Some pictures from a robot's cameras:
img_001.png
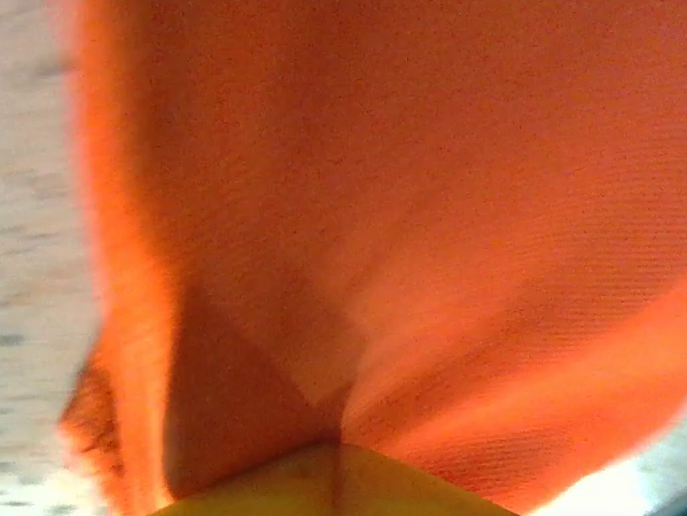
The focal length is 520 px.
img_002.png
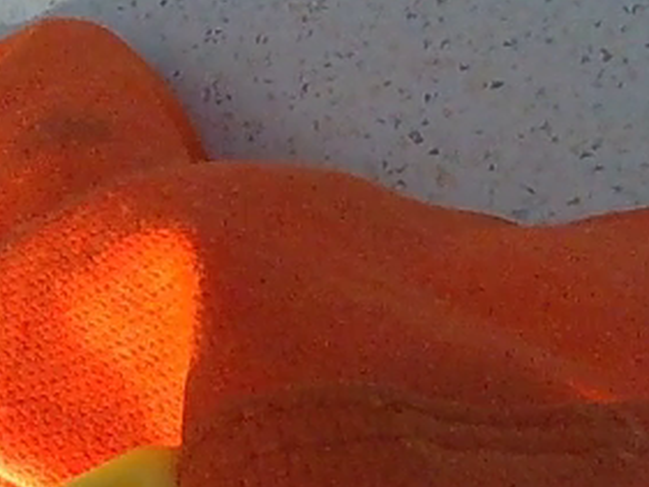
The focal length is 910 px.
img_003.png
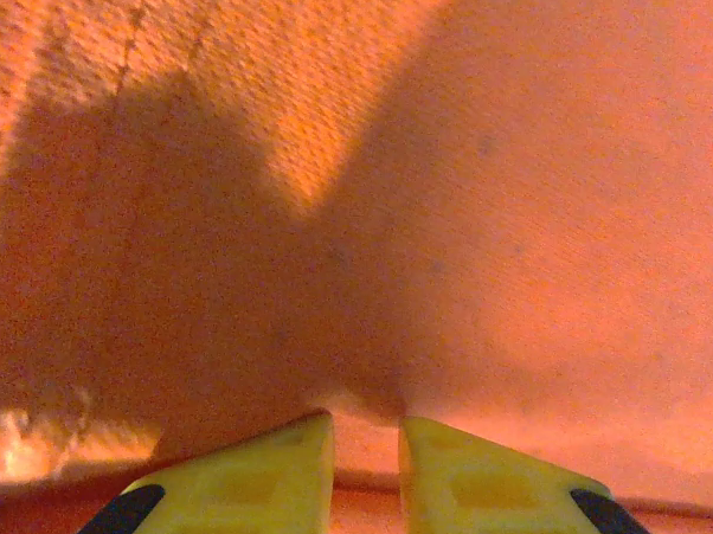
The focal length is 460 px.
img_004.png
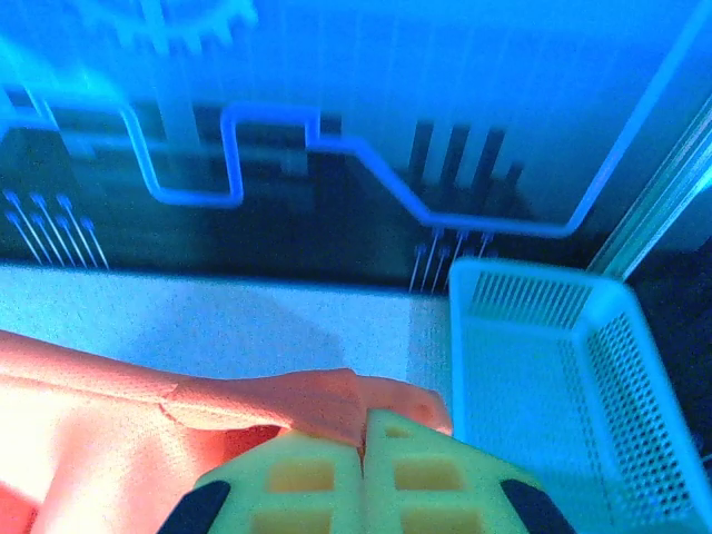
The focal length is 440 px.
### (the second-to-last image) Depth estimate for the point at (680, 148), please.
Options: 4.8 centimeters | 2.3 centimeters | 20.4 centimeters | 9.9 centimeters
9.9 centimeters

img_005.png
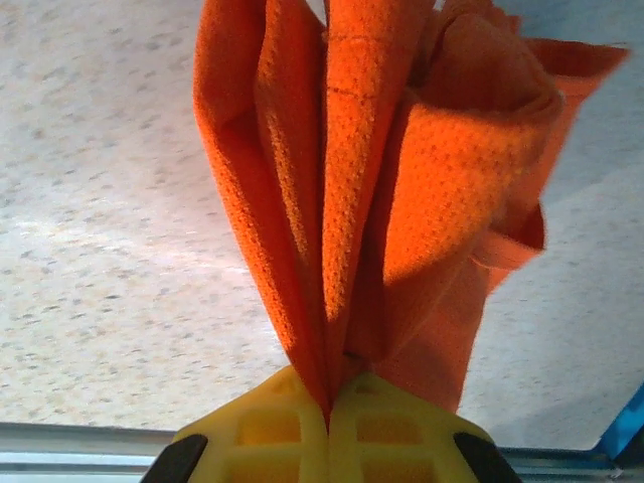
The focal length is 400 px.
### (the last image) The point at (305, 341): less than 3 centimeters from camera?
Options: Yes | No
No

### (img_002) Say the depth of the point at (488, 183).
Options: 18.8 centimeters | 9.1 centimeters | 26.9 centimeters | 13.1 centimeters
26.9 centimeters

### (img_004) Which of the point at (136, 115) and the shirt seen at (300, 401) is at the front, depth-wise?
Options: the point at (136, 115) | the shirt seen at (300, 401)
the shirt seen at (300, 401)

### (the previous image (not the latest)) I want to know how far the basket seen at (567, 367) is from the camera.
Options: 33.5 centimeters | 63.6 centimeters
63.6 centimeters

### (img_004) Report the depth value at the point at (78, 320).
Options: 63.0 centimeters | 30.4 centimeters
63.0 centimeters

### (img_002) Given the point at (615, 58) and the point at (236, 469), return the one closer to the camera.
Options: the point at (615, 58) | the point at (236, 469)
the point at (236, 469)

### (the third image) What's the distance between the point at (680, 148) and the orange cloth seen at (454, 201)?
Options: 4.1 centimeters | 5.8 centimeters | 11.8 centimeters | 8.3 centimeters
5.8 centimeters

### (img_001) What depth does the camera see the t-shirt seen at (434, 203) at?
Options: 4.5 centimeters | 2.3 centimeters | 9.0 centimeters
9.0 centimeters

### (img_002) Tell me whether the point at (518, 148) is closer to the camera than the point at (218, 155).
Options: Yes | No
Yes

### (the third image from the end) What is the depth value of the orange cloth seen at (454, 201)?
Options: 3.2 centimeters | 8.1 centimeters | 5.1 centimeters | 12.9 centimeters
8.1 centimeters

